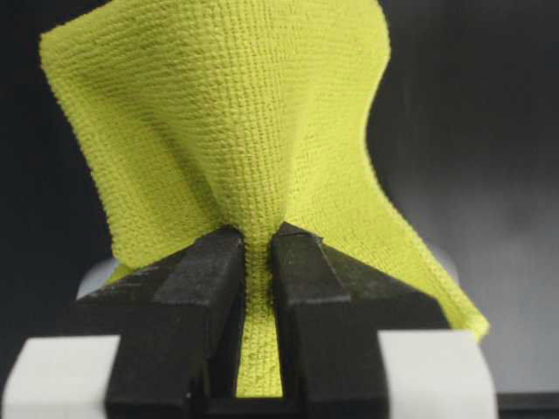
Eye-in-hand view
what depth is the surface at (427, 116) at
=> 33.1 centimeters
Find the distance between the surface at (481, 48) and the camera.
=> 31.7 centimeters
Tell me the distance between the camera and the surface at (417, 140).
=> 33.5 centimeters
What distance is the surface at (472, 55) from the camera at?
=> 31.8 centimeters
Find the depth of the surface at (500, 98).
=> 32.5 centimeters
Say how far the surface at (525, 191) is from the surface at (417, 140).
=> 7.6 centimeters
